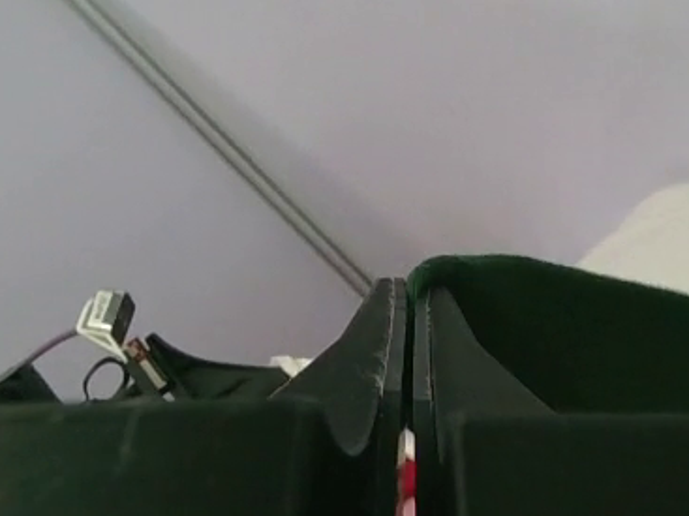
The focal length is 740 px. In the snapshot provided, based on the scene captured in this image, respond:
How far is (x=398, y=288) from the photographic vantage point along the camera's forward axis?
0.440 ft

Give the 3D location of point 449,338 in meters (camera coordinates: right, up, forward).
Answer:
(0.015, -0.011, 0.105)

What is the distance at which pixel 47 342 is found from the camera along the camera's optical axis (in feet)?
2.890

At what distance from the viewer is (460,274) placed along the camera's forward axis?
16.0 centimetres

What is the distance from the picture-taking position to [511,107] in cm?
71.6

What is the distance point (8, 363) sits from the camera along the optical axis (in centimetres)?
91.4

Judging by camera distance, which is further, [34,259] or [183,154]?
[183,154]

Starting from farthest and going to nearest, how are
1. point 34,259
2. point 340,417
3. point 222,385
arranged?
point 34,259, point 222,385, point 340,417

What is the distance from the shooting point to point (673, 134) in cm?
62.3

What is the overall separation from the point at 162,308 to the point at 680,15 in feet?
2.389

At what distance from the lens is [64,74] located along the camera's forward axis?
3.211 ft

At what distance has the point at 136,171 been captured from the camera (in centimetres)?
100.8

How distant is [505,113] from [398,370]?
66.7 cm

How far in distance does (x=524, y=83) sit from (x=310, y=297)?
1.769 ft

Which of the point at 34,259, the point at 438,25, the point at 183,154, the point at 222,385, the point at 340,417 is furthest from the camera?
the point at 183,154

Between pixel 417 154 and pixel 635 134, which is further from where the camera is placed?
pixel 417 154

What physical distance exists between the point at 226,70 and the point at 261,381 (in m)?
0.483

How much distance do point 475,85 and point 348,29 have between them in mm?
153

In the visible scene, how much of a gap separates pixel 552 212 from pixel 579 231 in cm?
3.6

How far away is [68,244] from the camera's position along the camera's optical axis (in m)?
0.957

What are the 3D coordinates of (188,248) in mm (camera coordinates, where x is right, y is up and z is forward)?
(-209, 15, 1032)

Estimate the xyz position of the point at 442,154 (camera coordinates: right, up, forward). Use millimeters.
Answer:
(113, 119, 831)

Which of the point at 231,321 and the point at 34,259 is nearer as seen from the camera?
the point at 34,259
